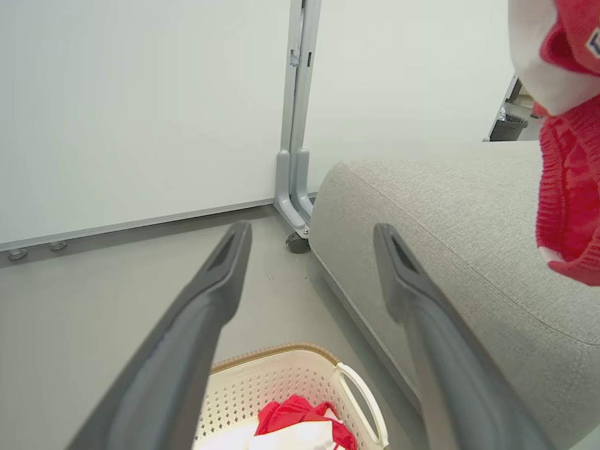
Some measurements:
i need the depth for pixel (408, 427)
Tell me briefly.
Answer: The camera is 20.7 inches from pixel (408, 427).
i need the depth for pixel (79, 287)
Tell me briefly.
Answer: The camera is 27.2 inches from pixel (79, 287).
i need the depth for pixel (364, 315)
Tell me briefly.
Answer: The camera is 21.9 inches from pixel (364, 315).
i need the depth for pixel (269, 232)
Tell me briefly.
Answer: The camera is 36.9 inches from pixel (269, 232).
i need the depth for pixel (214, 268)
Tell me briefly.
Answer: The camera is 3.4 inches from pixel (214, 268).
